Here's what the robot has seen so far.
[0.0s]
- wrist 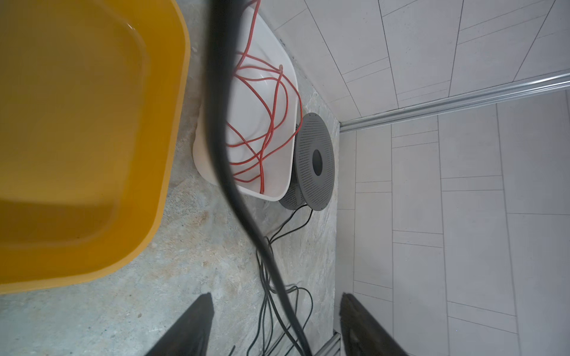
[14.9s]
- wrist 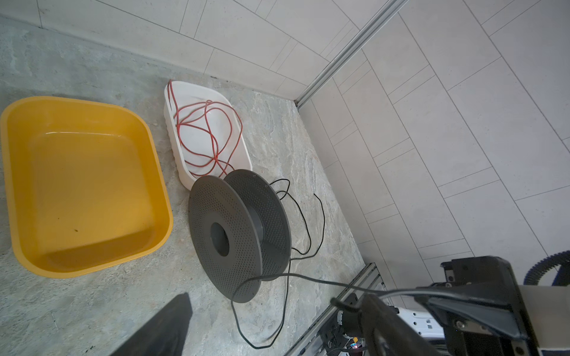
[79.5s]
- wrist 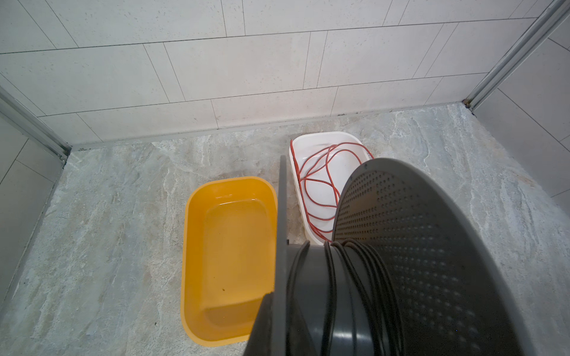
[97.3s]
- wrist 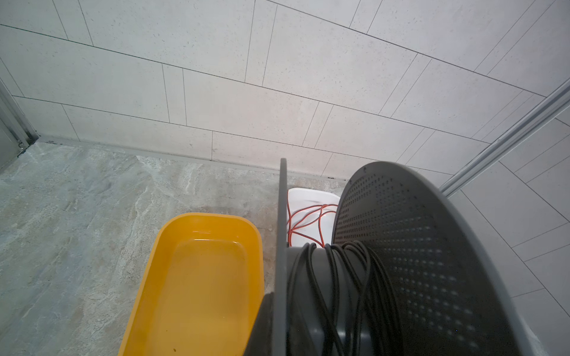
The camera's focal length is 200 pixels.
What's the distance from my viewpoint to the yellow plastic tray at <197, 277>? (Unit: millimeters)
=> 323 millimeters.
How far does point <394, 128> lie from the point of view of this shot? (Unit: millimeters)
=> 552 millimeters.
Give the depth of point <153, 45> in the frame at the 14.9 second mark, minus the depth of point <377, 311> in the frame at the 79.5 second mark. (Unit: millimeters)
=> 401 millimeters.
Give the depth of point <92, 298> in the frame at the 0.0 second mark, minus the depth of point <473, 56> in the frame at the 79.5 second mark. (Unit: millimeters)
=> -395 millimeters.
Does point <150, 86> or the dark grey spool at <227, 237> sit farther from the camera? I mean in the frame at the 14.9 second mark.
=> Point <150, 86>.
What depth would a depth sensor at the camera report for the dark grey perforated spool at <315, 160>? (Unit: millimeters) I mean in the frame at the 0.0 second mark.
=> 452 millimeters.
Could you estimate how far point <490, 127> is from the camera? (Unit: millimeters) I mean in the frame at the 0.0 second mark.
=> 615 millimeters.
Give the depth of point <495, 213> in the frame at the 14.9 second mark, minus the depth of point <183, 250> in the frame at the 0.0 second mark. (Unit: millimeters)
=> 346 millimeters.
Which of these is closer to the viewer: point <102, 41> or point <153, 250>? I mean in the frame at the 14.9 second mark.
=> Point <153, 250>.
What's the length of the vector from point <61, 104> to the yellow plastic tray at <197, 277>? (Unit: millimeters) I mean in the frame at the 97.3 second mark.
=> 450 millimeters.
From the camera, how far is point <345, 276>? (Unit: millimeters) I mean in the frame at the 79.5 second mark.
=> 109 millimeters.
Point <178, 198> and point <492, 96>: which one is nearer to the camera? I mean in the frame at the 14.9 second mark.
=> Point <178, 198>.
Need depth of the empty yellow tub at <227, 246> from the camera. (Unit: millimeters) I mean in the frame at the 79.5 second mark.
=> 372 millimeters.
